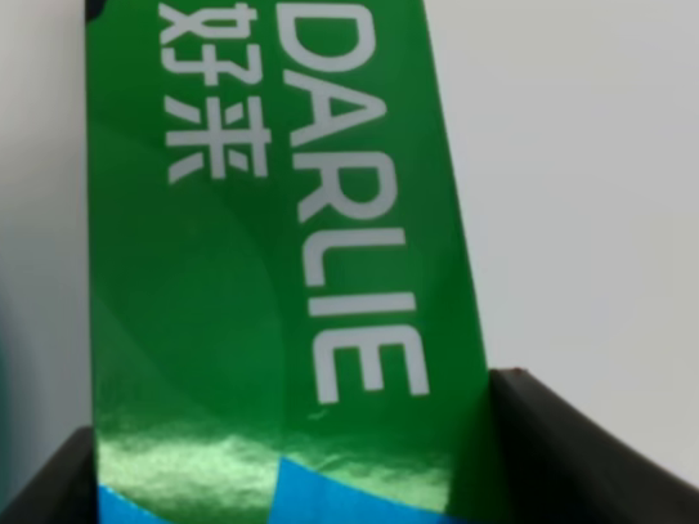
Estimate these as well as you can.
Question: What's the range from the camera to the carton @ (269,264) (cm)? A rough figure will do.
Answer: 11 cm

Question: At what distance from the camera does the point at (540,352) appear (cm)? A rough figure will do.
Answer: 21 cm

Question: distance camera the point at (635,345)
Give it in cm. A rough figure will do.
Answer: 21 cm

